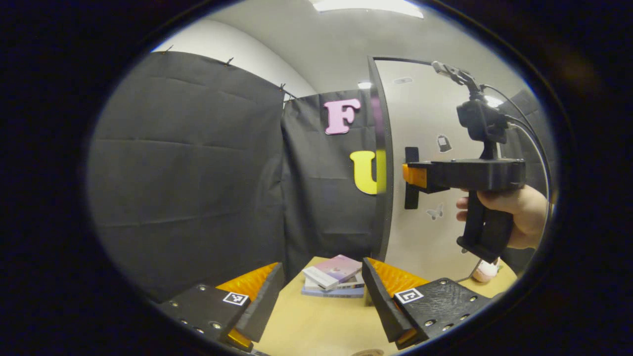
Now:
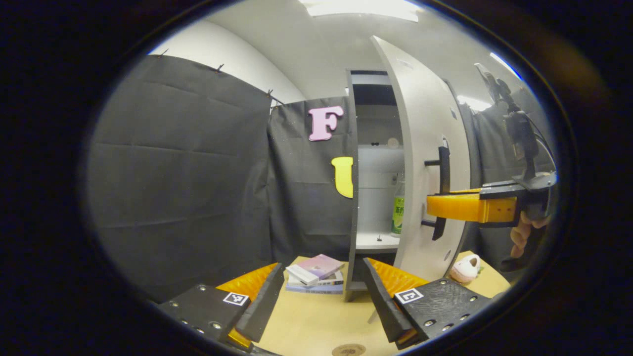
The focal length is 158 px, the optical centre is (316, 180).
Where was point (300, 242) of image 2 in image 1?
[317, 241]
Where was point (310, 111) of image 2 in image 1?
[326, 104]
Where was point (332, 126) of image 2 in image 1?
[349, 119]
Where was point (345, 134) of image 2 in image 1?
[363, 127]
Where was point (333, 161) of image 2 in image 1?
[352, 155]
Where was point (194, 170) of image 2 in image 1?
[202, 165]
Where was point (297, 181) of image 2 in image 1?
[314, 177]
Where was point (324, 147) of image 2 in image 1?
[342, 140]
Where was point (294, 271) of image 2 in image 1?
[312, 274]
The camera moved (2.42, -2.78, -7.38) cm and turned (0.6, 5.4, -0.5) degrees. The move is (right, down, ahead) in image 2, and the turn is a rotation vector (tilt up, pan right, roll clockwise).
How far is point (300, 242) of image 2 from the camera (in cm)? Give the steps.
Match in image 1: (317, 241)
Lens distortion: too large to triangulate
Depth ≈ 120.4 cm
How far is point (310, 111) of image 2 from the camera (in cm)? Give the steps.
Match in image 1: (326, 104)
Lens distortion: too large to triangulate
Depth ≈ 138.7 cm
